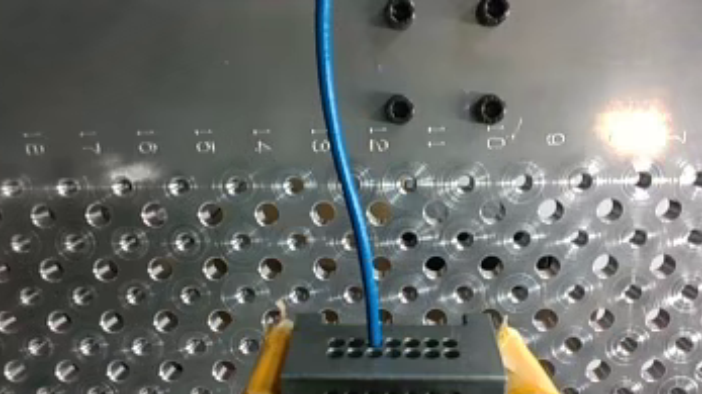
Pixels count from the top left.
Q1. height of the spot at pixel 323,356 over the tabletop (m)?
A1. 0.104 metres

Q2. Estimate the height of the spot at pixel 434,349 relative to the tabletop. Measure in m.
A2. 0.102 metres

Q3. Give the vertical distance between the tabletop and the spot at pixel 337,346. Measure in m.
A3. 0.100 metres

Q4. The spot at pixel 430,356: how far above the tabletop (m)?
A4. 0.103 metres

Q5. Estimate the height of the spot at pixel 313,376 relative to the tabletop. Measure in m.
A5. 0.110 metres

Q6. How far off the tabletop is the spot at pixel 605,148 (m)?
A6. 0.000 metres

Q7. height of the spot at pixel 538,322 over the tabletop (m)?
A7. 0.000 metres

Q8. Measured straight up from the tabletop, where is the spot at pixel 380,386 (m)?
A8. 0.110 metres

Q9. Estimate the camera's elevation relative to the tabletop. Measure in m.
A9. 0.212 metres

